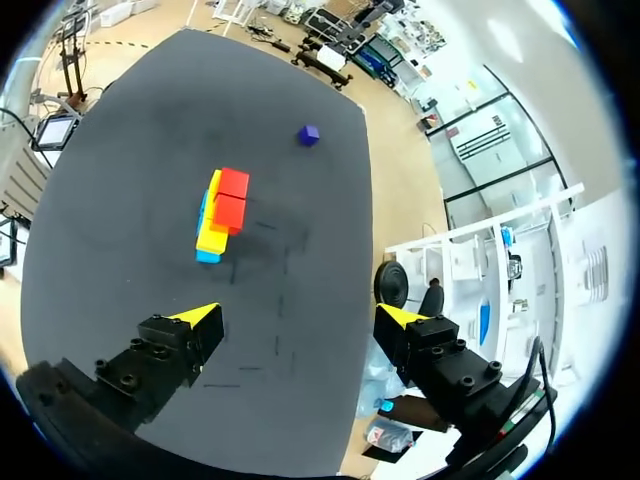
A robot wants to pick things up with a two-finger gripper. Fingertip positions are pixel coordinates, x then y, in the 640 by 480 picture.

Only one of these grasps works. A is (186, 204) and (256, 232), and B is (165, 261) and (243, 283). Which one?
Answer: A

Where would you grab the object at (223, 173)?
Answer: [[198, 204], [246, 216]]

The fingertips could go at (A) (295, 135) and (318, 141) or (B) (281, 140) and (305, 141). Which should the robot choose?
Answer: A

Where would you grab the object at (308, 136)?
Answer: [[291, 126], [322, 147]]

